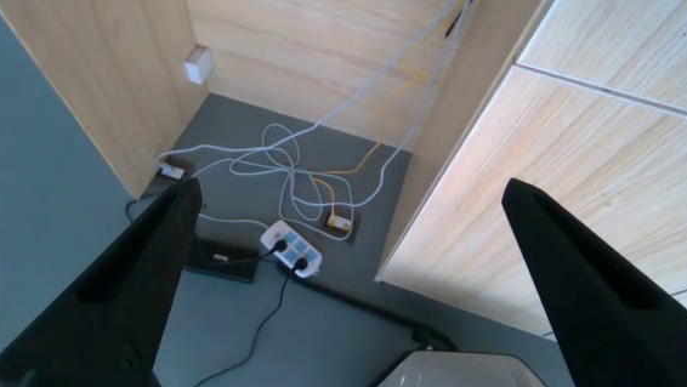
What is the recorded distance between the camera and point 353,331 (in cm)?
103.5

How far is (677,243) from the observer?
0.621 metres

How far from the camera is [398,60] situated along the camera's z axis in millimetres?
1032

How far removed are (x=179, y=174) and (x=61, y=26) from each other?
1.678 ft

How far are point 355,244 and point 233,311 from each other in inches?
14.72

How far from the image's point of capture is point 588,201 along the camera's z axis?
598 mm

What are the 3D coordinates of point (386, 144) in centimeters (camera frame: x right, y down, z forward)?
(13.7, -15.5, 128.8)

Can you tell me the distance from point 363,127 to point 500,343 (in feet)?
2.374

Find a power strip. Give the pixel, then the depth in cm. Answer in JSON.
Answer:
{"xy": [293, 250], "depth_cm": 108.5}

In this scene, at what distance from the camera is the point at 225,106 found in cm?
128.6

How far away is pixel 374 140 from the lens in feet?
4.223

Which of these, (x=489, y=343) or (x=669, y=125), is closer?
(x=669, y=125)

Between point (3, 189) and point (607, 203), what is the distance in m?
1.402

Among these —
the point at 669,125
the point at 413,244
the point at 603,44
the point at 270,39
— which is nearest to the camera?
the point at 603,44

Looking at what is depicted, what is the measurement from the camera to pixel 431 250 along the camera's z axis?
33.21 inches

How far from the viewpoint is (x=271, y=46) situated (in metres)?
1.109

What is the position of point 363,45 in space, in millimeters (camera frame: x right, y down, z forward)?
(51, -375, 1028)

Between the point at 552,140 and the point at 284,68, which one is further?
the point at 284,68
